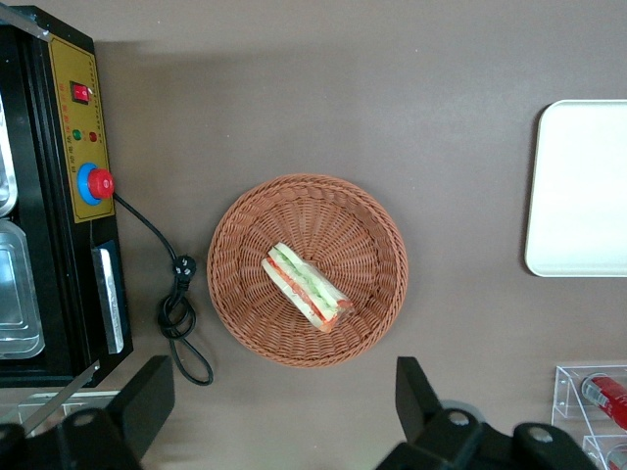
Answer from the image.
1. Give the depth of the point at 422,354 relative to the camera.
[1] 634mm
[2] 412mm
[1] 634mm
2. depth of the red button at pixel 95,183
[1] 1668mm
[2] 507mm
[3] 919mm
[2] 507mm
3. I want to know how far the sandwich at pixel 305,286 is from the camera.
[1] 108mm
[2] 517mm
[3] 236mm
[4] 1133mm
[2] 517mm
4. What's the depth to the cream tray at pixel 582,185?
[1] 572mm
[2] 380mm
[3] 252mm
[1] 572mm
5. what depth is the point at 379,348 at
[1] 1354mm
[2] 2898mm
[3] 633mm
[3] 633mm
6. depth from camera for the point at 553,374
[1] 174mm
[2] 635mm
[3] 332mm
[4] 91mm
[2] 635mm
